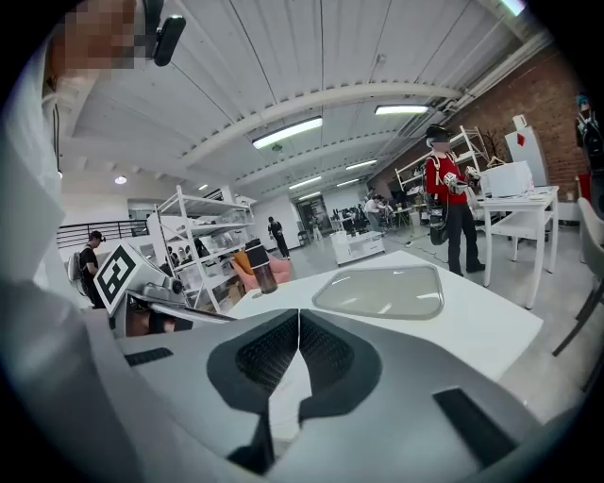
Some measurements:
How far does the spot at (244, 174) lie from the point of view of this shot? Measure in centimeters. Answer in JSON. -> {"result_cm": 367.6}
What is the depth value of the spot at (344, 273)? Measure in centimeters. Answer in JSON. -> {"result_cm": 57.9}
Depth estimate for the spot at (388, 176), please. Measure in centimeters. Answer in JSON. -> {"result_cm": 490.3}
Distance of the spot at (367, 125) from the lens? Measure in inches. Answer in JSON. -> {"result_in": 108.7}
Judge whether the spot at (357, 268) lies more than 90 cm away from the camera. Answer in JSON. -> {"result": false}
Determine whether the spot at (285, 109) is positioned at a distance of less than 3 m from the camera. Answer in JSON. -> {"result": true}
